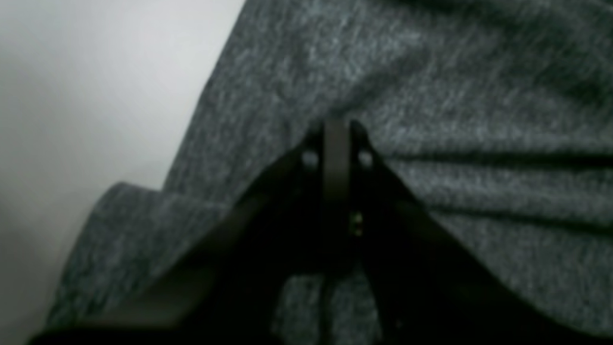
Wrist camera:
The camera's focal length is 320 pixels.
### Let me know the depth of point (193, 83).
11.8cm.

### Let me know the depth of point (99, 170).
11.3cm.

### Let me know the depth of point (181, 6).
12.3cm.

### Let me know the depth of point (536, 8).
11.6cm.

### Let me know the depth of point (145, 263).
10.6cm.

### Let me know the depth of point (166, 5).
12.3cm.

